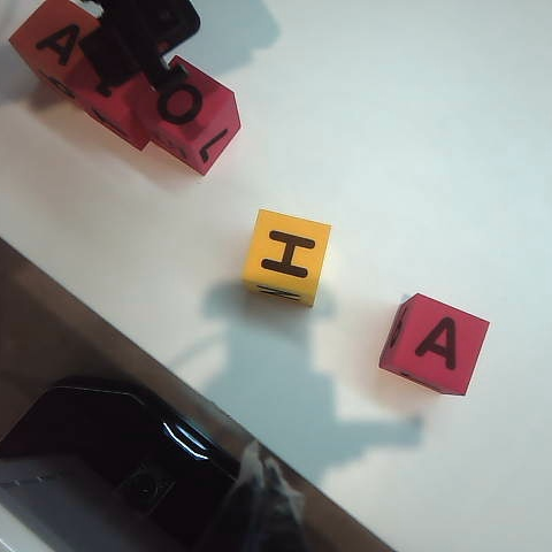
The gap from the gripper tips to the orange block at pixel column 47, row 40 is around 39.2 centimeters.
